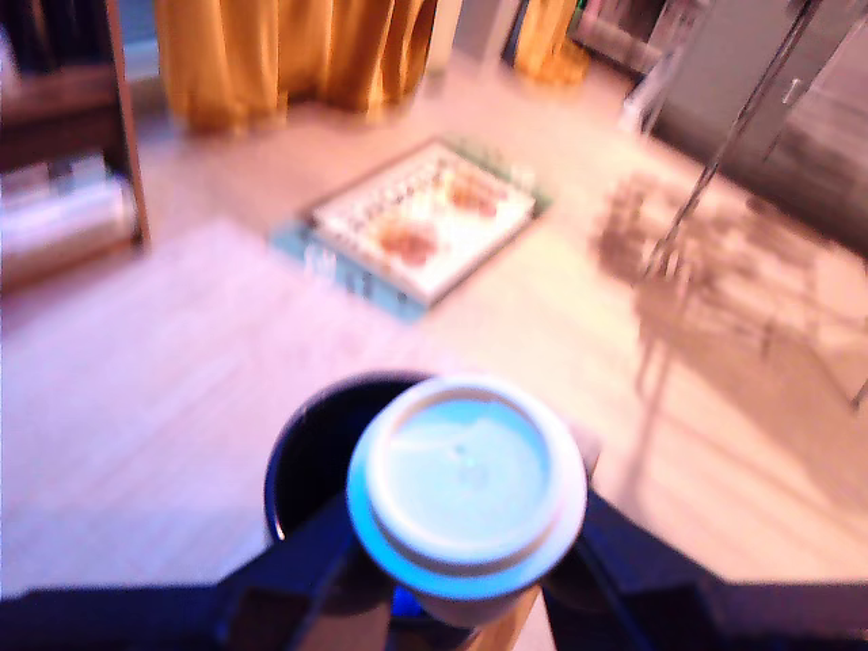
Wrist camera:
Moving at the same steady speed straight from the camera, which could the gripper reach first, the doormat or the cup?
Answer:
the cup
If both were identical tools, which would look larger to this wrist camera, the doormat or the cup?
Answer:
the cup
